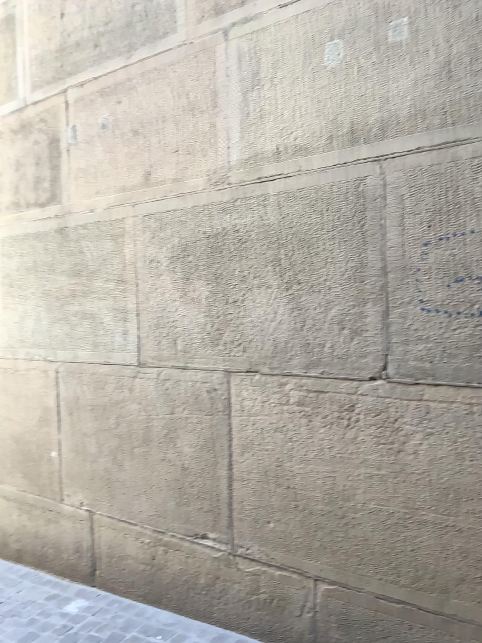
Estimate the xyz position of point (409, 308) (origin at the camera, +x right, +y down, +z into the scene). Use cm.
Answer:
(66, -4, 212)

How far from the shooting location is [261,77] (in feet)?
8.10

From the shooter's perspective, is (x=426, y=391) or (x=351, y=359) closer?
(x=426, y=391)

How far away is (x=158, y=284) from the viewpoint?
288cm

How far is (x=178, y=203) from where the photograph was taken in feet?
9.12

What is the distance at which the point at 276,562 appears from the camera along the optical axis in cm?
252

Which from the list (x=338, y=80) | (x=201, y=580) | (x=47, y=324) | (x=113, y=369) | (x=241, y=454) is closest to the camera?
(x=338, y=80)

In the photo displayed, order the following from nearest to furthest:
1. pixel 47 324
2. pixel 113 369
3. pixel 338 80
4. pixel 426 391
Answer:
pixel 426 391, pixel 338 80, pixel 113 369, pixel 47 324

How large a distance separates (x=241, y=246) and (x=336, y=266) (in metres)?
0.51

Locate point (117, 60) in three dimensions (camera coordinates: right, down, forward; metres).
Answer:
(-0.70, -1.45, 3.01)

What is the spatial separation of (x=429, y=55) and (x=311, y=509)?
76.1 inches

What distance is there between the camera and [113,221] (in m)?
3.06

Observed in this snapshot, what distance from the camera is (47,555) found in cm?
354

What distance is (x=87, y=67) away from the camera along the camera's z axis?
10.3 ft

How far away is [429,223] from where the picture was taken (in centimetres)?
206

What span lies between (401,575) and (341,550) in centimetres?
27

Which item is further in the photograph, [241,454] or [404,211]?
[241,454]

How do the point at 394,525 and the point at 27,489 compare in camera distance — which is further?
the point at 27,489

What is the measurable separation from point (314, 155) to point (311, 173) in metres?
0.07

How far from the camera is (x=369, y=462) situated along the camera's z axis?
224 cm

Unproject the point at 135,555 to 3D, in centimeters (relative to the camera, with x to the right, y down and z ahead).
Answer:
(-61, 135, 307)

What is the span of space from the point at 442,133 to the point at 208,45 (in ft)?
4.21

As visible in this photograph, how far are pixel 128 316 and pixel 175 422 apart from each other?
656 millimetres
